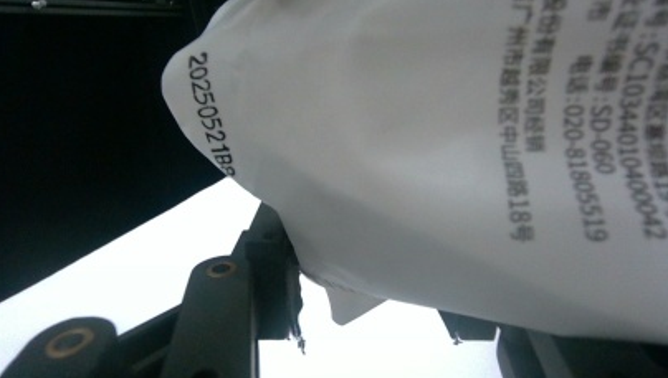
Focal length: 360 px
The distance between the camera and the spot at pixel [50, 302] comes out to 314 mm.
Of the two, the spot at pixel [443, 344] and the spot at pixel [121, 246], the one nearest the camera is the spot at pixel [443, 344].
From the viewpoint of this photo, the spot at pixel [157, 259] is 363 mm away.
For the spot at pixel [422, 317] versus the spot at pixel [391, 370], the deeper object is the spot at pixel [422, 317].
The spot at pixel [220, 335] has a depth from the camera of 59 mm.
